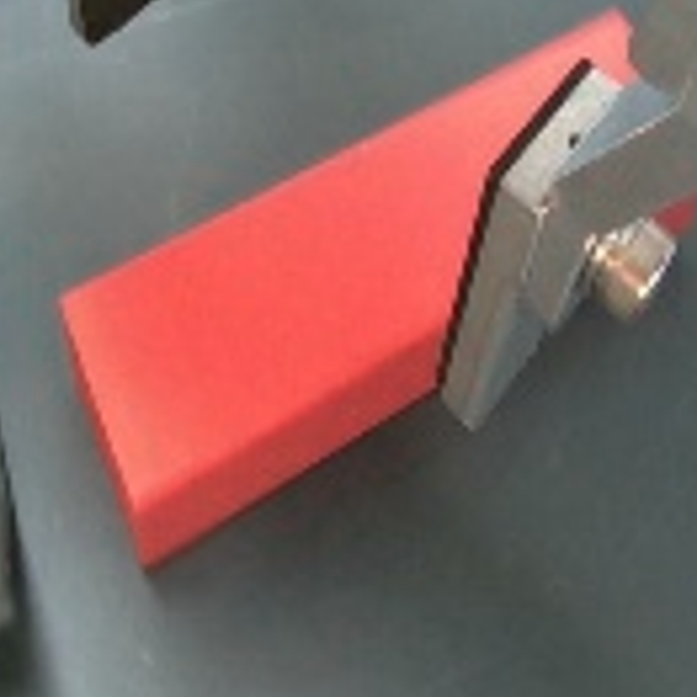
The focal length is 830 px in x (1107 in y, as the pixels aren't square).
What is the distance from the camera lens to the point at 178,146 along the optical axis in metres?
0.215

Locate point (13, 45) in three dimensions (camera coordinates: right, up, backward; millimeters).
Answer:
(-94, 64, -222)

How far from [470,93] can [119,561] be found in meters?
0.114

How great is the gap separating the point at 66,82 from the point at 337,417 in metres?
0.110

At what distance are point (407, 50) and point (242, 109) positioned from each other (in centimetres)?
5.1

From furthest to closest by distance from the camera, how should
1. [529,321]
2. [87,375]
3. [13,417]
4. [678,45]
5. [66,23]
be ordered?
1. [66,23]
2. [13,417]
3. [87,375]
4. [529,321]
5. [678,45]

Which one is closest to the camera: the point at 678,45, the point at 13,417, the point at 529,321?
the point at 678,45

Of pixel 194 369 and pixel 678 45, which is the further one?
pixel 194 369

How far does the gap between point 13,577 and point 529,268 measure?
0.113m

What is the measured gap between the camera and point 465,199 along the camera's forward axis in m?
0.188

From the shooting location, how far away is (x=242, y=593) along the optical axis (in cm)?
17.1

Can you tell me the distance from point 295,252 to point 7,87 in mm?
99

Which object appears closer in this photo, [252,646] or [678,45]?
[678,45]

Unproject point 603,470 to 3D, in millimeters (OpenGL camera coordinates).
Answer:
(56, -20, -195)

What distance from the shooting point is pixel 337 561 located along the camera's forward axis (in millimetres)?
177

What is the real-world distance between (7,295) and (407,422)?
0.097 meters

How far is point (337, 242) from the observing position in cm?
17.8

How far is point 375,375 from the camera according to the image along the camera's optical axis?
6.68 inches

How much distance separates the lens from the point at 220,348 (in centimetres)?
16.3

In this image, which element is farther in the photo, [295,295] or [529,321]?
[295,295]

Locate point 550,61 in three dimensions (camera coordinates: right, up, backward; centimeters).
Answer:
(4.9, 5.3, -20.9)

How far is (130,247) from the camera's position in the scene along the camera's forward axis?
7.90 inches

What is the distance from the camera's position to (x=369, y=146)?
0.191m
